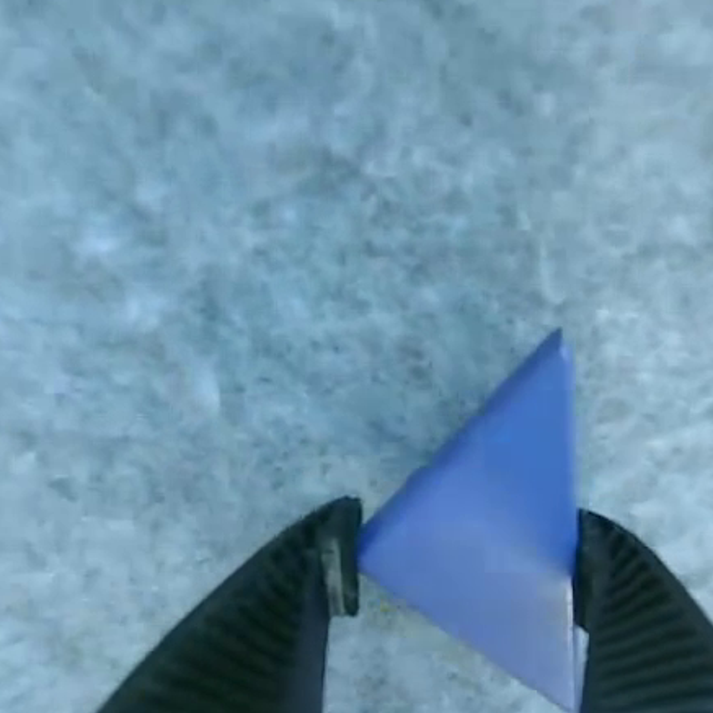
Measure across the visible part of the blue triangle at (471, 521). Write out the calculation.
True size ~ 3.3 cm
Endpoints: (365, 523), (576, 521)
Apparent size = sqrt((576 - 365)**2 + (523 - 521)**2) = 211 px
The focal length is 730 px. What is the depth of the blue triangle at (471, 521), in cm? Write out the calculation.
Depth = focal length * true size / apparent size = 730 * 3.3 / 211 = 11.4 cm
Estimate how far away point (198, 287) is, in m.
0.117
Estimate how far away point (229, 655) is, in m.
0.089
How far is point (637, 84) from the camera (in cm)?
10.4
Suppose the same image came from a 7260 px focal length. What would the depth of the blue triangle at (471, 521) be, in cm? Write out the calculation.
Depth = focal length * true size / apparent size = 7260 * 3.3 / 211 = 113.5 cm
